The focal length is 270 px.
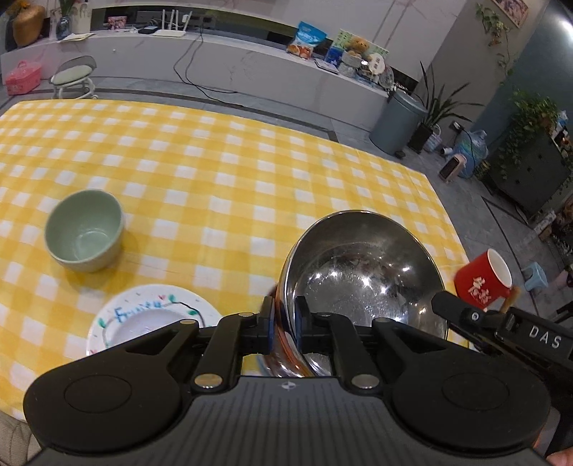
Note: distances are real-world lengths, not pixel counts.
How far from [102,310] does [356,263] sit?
0.734 ft

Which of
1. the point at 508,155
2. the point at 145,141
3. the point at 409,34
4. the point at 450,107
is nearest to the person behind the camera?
the point at 145,141

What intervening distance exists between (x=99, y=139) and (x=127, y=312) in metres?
0.32

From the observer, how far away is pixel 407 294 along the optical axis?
180 mm

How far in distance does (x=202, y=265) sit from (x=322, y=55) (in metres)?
1.74

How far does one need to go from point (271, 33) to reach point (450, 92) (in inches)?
53.62

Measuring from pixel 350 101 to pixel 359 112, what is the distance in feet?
0.34

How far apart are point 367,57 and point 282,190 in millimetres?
1582

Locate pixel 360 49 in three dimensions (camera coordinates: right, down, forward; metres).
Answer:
(0.470, -1.213, 1.352)

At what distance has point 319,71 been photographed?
53.05 inches

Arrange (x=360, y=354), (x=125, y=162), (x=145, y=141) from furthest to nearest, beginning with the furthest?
1. (x=145, y=141)
2. (x=125, y=162)
3. (x=360, y=354)

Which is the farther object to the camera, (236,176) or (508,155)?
(508,155)

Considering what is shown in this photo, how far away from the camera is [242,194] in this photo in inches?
14.51

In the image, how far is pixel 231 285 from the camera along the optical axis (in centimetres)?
28.1

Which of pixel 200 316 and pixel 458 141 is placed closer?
pixel 200 316

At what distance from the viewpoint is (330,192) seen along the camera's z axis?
43.6 cm

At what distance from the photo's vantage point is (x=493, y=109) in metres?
1.59

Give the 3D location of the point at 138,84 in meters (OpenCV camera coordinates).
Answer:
(-0.871, -0.907, 1.202)

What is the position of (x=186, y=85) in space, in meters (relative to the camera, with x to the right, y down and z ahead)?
(-0.597, -0.910, 1.319)

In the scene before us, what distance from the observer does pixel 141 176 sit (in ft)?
1.07

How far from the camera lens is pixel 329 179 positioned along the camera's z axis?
0.46 meters

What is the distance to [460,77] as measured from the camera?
1.43m

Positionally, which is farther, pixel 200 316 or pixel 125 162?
pixel 125 162
